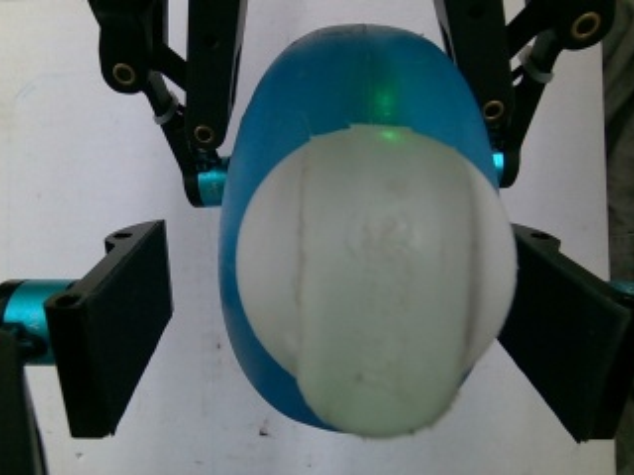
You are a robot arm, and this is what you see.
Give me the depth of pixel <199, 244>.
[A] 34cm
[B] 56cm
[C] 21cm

[A]

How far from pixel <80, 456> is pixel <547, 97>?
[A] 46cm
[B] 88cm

[A]

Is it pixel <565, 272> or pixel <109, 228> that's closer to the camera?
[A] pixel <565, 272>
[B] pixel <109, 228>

[A]

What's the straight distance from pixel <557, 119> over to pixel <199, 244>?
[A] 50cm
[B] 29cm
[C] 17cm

[B]

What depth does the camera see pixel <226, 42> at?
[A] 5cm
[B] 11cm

[B]

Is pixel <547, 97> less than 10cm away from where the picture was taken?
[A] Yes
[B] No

[B]

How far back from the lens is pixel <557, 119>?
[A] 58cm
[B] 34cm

[B]

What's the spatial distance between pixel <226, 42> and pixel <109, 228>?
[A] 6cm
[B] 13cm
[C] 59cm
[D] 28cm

[D]

